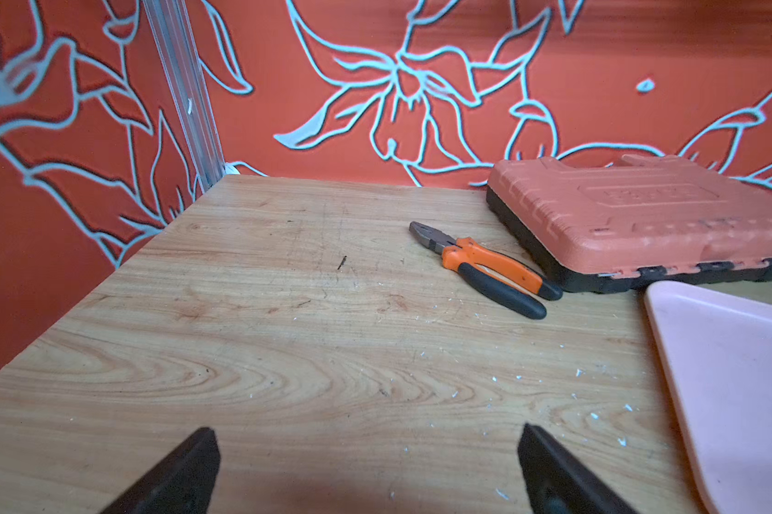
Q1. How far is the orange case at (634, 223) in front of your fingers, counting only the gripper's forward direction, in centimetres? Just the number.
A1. 21

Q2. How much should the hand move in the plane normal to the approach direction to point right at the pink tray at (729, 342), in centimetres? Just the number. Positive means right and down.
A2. (29, 7)

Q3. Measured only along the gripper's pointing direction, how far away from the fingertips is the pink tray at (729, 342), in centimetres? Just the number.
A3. 13

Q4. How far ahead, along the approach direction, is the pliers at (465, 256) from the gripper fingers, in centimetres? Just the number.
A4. 22

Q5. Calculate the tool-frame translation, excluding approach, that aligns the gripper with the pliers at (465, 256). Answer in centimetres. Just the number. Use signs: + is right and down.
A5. (10, 4)

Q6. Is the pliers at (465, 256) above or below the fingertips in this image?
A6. above

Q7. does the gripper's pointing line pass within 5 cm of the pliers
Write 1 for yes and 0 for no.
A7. 0

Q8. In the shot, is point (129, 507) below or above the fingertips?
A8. below

